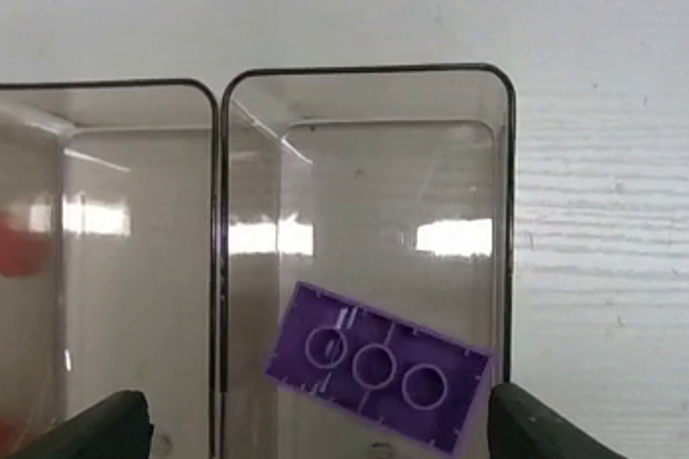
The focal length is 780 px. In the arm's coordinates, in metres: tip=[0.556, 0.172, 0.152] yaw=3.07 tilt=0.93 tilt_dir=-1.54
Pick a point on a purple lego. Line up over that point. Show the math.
Purple lego: pixel (382, 367)
Where the gripper would land: (372, 380)
Gap right in the picture ~ 0.004 m
Gap up in the picture ~ 0.004 m
Picture right, in the arm's axes = (cos(yaw), sin(yaw)) = (cos(3.07), sin(3.07)) = (-0.997, 0.072)
Picture up, in the arm's axes = (-sin(yaw), cos(yaw)) = (-0.072, -0.997)
Move = gap right * picture right + gap up * picture up = 0.004 * (-0.997, 0.072) + 0.004 * (-0.072, -0.997) = (-0.004, -0.004) m
Target = tip + move = (0.556, 0.172) + (-0.004, -0.004) = (0.552, 0.168) m
Distance to move = sqrt((-0.004)**2 + (-0.004)**2) = 0.006 m
Lined up to begin with (within 0.02 m)? 0.006 < 0.02, so yes
